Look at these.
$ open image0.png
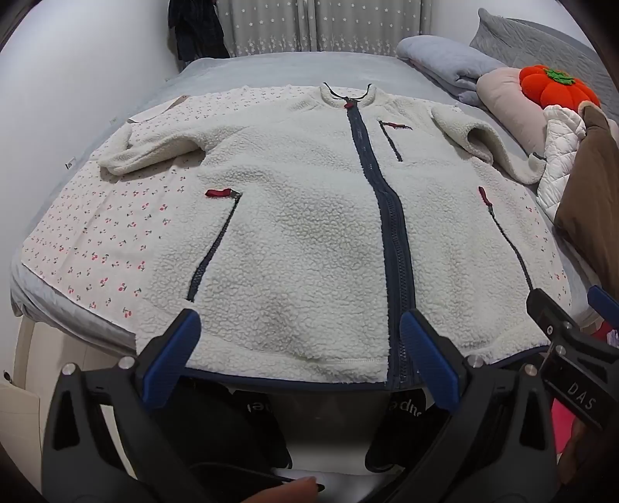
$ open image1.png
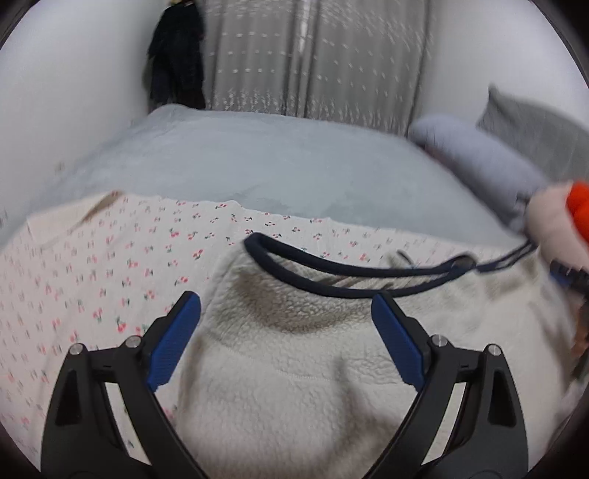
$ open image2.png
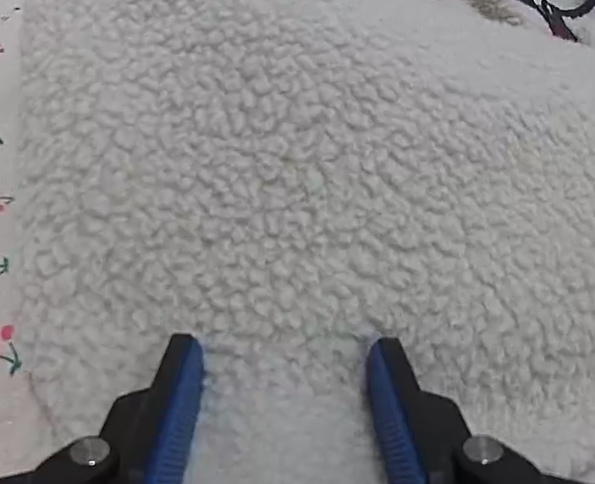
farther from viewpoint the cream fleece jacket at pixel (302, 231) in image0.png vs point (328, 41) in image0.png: point (328, 41) in image0.png
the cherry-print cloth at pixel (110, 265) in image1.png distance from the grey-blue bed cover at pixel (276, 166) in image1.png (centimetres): 40.8
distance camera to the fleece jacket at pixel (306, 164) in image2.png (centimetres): 13.1
